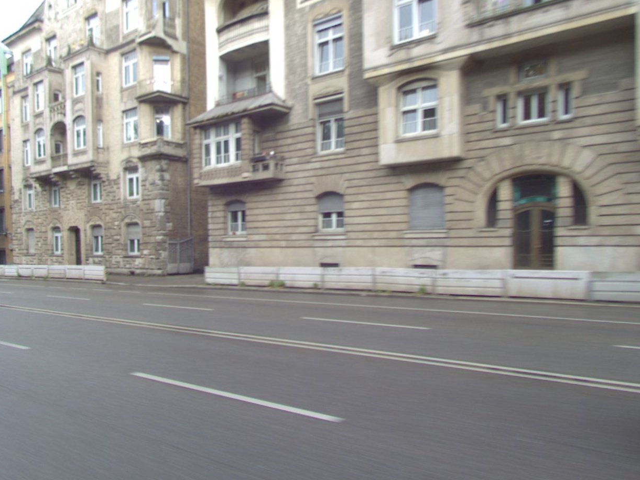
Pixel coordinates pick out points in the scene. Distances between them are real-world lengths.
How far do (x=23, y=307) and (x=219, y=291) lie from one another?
332 inches

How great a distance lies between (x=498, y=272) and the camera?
16068 mm

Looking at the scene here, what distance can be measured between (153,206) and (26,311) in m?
16.3

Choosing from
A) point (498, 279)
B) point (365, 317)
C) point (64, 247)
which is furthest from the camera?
point (64, 247)

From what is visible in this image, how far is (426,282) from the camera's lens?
1727cm

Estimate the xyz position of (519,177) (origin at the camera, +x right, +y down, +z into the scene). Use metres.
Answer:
(6.69, -2.04, 18.77)

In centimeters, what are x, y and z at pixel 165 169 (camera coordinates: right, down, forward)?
(-880, -393, 2918)

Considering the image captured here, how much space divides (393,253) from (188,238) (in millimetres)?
14155

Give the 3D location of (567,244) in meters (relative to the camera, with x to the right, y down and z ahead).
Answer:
(7.71, 0.15, 17.54)

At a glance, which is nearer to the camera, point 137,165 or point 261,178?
point 261,178

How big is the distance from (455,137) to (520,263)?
15.6ft

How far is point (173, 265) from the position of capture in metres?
29.4

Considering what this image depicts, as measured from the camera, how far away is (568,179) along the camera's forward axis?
17.7m

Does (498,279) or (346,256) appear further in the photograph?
(346,256)

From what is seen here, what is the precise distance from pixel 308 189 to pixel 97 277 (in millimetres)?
13499

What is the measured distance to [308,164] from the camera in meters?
23.1

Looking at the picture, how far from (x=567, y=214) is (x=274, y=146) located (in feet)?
40.3

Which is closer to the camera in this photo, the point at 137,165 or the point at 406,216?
the point at 406,216

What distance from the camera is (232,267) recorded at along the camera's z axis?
22.0 metres

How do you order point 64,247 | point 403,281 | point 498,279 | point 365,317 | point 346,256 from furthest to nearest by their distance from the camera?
point 64,247 → point 346,256 → point 403,281 → point 498,279 → point 365,317

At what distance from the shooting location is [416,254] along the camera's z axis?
2035 centimetres

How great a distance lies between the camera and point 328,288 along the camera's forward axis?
19.4 metres

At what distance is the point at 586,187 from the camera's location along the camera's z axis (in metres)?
20.5
